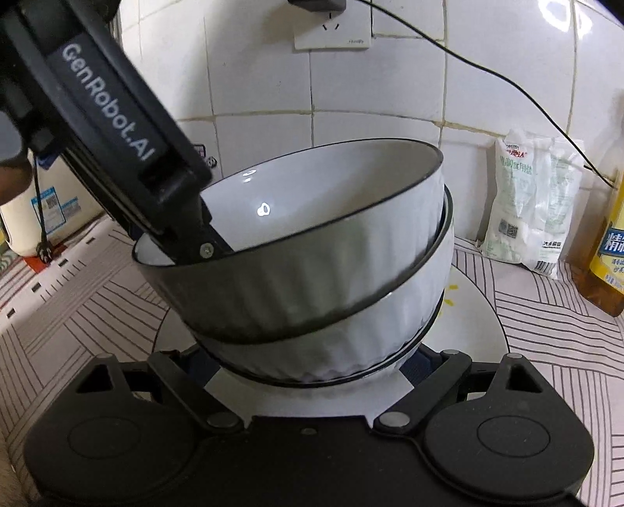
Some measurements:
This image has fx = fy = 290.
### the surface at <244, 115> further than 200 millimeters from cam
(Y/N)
Y

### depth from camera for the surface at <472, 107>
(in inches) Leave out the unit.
9.3

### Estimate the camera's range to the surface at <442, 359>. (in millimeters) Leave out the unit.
87

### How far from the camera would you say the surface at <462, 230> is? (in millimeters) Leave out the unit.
319

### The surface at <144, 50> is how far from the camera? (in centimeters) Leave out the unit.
32.2

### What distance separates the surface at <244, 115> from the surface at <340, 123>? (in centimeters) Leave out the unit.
13.5

